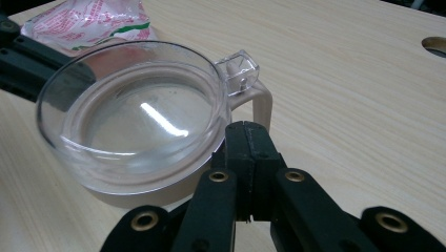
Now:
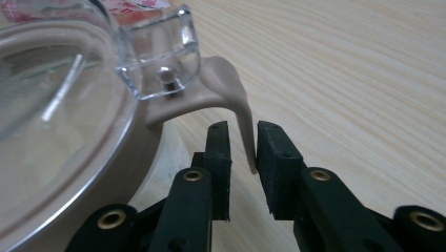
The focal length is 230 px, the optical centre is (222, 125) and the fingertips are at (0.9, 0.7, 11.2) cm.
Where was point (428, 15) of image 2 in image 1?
[347, 49]
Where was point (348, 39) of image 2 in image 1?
[295, 66]
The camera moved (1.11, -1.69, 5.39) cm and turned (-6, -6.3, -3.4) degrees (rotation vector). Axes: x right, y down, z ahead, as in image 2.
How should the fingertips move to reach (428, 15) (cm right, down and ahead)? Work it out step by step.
Match in image 1: (347, 49)
Lens distortion: small
Corrected for the turn = (347, 49) rotated by (6, 6.3, 3.4) degrees = (394, 24)
Shift in x = 394 - 428 = -34 px
Pixels from centre = 394 - 222 = 172 px
Depth = (focal length * move right - pixels from centre * move ahead) / shift = (230 * 1.11 - 172 * 5.39) / (-34) = (255.3 - 927.08) / (-34) = -671.78 / (-34) = 19.8 cm
Right of the camera ~ 17.9 cm
Down from the camera ~ -9.6 cm
From the fingertips = (right, down, depth) - fingertips = (17.9, -9.6, 19.8) - (0.9, 0.7, 11.2) = (17.0, -10.3, 8.6) cm
Between the fingers? no
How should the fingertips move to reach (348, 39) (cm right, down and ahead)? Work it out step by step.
Match in image 1: (295, 66)
Lens distortion: small
Corrected for the turn = (295, 66) rotated by (6, 6.3, 3.4) degrees = (331, 42)
Shift in x = 331 - 348 = -17 px
Pixels from centre = 331 - 222 = 109 px
Depth = (focal length * move right - pixels from centre * move ahead) / shift = (230 * 1.11 - 109 * 5.39) / (-17) = (255.3 - 587.51) / (-17) = -332.21 / (-17) = 19.5 cm
Right of the camera ~ 10.8 cm
Down from the camera ~ -7.5 cm
From the fingertips = (right, down, depth) - fingertips = (10.8, -7.5, 19.5) - (0.9, 0.7, 11.2) = (9.9, -8.2, 8.3) cm
Between the fingers? no
